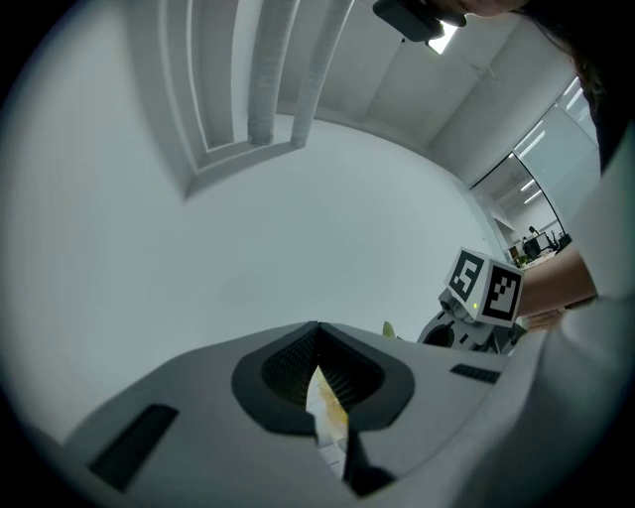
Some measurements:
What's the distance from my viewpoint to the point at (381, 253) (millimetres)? Around 594 millimetres
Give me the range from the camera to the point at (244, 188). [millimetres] Around 558 millimetres
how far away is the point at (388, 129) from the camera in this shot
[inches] Around 78.3 inches
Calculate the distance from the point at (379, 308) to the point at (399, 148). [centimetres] Around 165.8 centimetres
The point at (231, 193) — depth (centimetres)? Around 53.1 centimetres
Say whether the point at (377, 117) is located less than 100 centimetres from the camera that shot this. No
